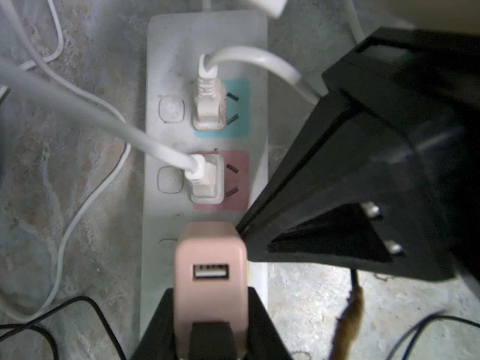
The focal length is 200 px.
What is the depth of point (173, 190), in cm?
12.2
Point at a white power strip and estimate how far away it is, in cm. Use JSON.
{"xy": [182, 35], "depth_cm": 12.7}
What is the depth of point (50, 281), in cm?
15.7
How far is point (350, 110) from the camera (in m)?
0.067
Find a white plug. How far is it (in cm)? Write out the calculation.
Location: (208, 89)
Endpoints: (194, 92), (225, 92)
Apparent span = 225 - 194 = 31 px
True span ~ 1.8 cm
Depth = focal length * true span / apparent span = 200 * 1.8 / 31 = 11.6 cm
